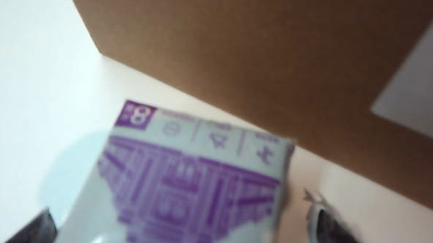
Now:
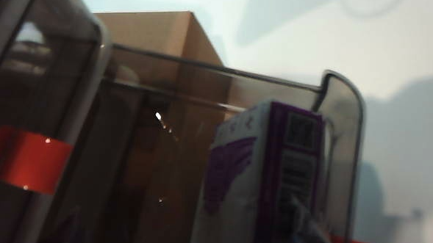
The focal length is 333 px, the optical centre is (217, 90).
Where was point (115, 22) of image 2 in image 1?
out of view
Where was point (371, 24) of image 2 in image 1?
out of view
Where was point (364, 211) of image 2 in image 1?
out of view
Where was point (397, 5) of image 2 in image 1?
out of view
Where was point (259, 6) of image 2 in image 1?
out of view
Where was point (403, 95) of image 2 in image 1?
out of view
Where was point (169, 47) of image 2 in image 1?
out of view
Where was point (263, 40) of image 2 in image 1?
out of view
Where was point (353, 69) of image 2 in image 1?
out of view
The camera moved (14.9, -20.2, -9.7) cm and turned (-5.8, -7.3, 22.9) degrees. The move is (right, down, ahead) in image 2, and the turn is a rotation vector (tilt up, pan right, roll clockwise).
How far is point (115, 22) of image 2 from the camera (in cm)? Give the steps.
Match in image 1: out of view, so can't triangulate
Estimated depth ≈ 21.2 cm
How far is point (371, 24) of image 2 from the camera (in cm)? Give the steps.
Match in image 1: out of view, so can't triangulate
Estimated depth ≈ 26.0 cm
